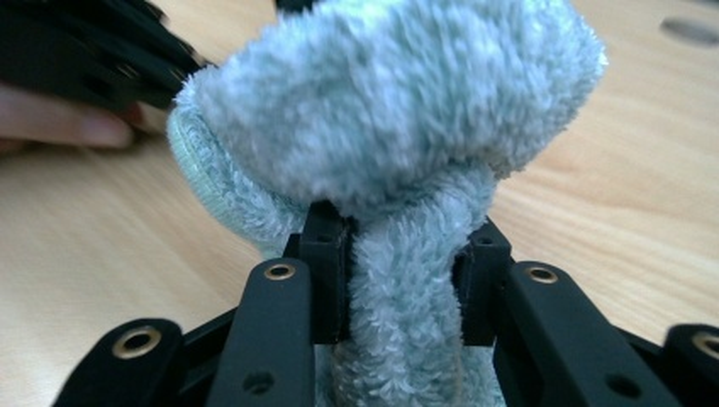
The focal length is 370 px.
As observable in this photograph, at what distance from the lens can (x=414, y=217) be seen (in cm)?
8.4

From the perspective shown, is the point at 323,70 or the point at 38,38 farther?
the point at 38,38

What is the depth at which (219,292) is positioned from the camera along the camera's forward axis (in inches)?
5.79

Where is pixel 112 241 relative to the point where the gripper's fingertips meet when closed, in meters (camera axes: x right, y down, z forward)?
(-0.116, 0.010, 0.047)

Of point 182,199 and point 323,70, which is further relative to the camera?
point 182,199

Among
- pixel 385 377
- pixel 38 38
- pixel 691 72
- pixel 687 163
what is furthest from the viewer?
pixel 691 72

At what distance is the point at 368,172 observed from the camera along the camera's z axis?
0.272 ft

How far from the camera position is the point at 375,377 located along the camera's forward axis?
0.271 feet

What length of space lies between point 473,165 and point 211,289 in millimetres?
114

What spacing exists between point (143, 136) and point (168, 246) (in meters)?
0.08

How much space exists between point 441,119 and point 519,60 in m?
0.02

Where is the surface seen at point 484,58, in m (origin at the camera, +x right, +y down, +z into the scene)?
(0.026, -0.030, 0.077)

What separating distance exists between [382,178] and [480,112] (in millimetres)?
25

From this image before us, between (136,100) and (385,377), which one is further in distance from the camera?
(136,100)

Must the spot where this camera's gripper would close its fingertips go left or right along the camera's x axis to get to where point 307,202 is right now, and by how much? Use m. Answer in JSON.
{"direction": "left", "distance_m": 0.022}

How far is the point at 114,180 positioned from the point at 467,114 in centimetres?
17.7

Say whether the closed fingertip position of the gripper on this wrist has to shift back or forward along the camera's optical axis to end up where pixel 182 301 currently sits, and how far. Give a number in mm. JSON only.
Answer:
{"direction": "forward", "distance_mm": 31}

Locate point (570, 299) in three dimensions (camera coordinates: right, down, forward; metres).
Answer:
(0.038, 0.017, 0.066)

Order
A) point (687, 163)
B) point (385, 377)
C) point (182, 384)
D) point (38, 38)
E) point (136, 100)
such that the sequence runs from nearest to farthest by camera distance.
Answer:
point (182, 384) < point (385, 377) < point (38, 38) < point (136, 100) < point (687, 163)

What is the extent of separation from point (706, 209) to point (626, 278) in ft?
0.25

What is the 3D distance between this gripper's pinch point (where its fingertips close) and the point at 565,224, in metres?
0.11

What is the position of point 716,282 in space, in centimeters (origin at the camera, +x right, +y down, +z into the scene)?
(15.7, 3.5, 16.1)

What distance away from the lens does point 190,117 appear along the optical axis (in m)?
0.10

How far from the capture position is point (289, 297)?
0.07m

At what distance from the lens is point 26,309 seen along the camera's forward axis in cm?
13.8

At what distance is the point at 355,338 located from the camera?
0.277 feet

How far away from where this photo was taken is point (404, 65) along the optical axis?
78 mm
